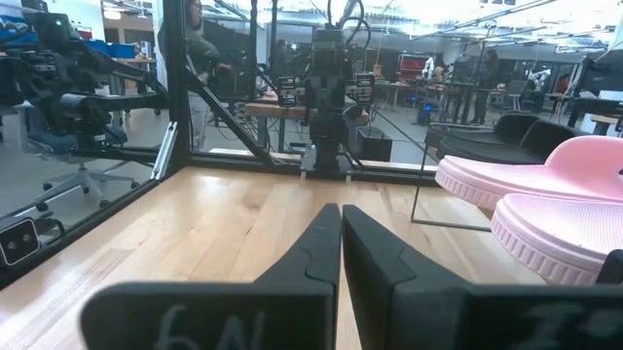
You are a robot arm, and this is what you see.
the spot at pixel (539,265) camera range: 18.1 centimeters.
camera range to the spot at pixel (77,234): 45.2 centimeters.
distance to the spot at pixel (437,76) minus distance to the spot at pixel (136,202): 388.2 centimeters.
the spot at pixel (465,53) z distance from camera: 431.8 centimeters.
camera range to the spot at pixel (340,199): 64.6 centimeters.
distance from the spot at pixel (539,265) to the spot at pixel (136,202): 58.7 centimeters.
the spot at pixel (579,96) distance from viewpoint: 347.4 centimeters.
range the spot at pixel (77,234) to the spot at pixel (437,76): 475.6 centimeters.
